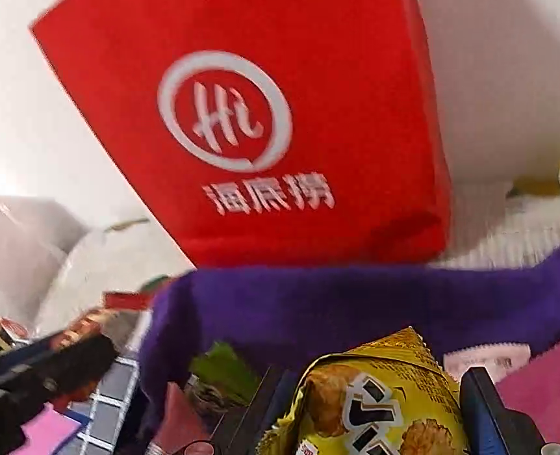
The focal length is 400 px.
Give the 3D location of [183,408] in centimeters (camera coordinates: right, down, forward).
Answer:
(-6.1, 10.2, 21.3)

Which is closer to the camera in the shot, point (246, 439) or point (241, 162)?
point (246, 439)

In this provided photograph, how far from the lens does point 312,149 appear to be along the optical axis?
0.748 feet

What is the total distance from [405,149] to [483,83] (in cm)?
13.6

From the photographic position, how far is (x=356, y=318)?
26.0 cm

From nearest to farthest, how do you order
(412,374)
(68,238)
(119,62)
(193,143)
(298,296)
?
(412,374)
(119,62)
(193,143)
(298,296)
(68,238)

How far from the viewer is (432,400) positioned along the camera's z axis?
0.090m

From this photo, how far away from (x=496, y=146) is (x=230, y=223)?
0.776 feet

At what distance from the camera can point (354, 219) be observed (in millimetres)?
261

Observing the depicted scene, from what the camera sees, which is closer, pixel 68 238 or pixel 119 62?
pixel 119 62

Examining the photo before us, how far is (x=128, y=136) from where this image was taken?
262 millimetres

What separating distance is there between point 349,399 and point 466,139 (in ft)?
0.970

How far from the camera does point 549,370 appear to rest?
0.144 m

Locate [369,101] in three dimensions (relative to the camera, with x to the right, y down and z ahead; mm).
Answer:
(44, -66, 198)

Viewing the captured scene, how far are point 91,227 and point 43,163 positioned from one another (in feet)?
0.408

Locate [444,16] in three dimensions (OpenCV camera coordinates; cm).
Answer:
(11.3, -16.4, 25.5)

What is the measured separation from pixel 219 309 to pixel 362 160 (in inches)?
6.41

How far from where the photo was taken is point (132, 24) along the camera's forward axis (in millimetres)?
196

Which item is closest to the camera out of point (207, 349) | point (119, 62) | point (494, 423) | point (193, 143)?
point (494, 423)

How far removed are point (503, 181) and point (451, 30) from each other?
147mm

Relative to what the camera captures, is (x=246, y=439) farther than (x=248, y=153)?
No

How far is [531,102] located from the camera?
274mm

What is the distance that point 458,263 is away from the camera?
278mm
